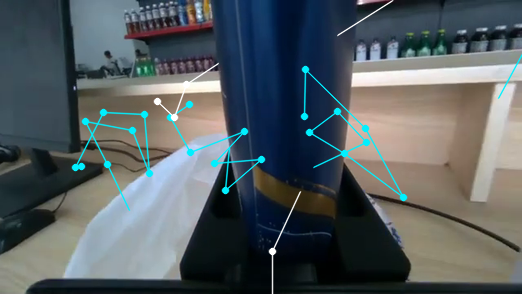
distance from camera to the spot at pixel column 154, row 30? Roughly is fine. In camera coordinates, the spot at pixel column 154, row 30 has a depth of 6 ft.
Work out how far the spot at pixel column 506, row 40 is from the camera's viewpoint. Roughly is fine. The distance from the camera to the spot at pixel column 506, row 40 is 5 ft.
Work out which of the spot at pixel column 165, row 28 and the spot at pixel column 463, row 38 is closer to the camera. Comparing the spot at pixel column 165, row 28 with the spot at pixel column 463, row 38, the nearer to the camera is the spot at pixel column 463, row 38.
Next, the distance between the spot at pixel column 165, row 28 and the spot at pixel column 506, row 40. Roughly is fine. A string stretched from the spot at pixel column 165, row 28 to the spot at pixel column 506, row 40 would measure 7 ft.
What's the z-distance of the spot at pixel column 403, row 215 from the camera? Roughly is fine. The spot at pixel column 403, row 215 sits 1 ft from the camera.
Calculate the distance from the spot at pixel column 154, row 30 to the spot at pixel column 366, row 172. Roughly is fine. From the spot at pixel column 154, row 30 to the spot at pixel column 366, row 172 it is 6 ft.
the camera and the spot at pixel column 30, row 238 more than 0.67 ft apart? Yes
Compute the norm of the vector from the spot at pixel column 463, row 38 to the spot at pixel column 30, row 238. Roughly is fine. In the real scene, the spot at pixel column 463, row 38 and the spot at pixel column 30, row 238 are separated by 6 ft, point to point.
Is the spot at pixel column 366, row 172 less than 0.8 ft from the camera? No
